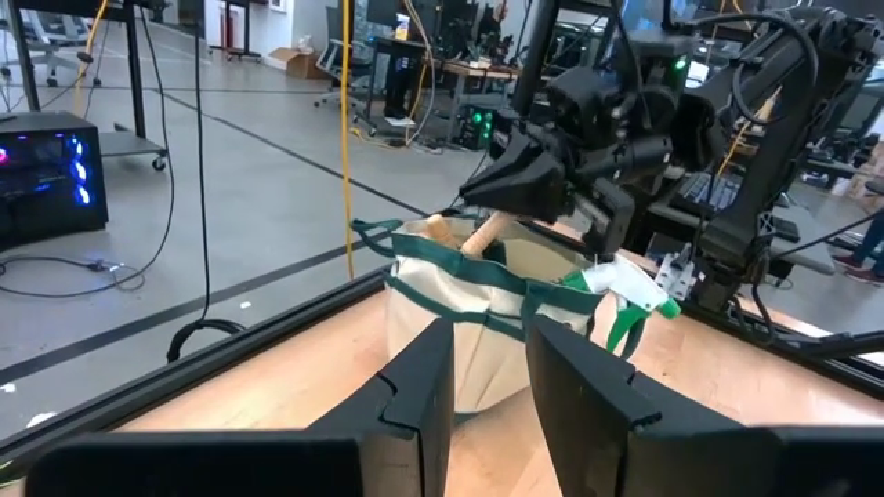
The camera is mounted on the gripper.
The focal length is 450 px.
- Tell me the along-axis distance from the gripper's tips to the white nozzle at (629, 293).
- The axial distance from the jaws to the white nozzle at (629, 293) is 23.1 centimetres.
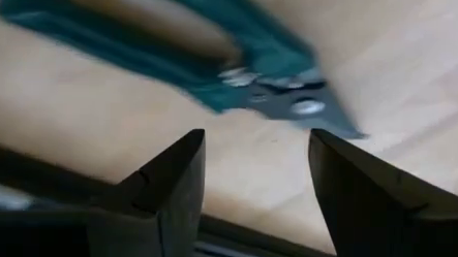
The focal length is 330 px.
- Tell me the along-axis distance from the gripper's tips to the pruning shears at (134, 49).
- The axial distance from the jaws to the pruning shears at (134, 49) is 2.1 centimetres.
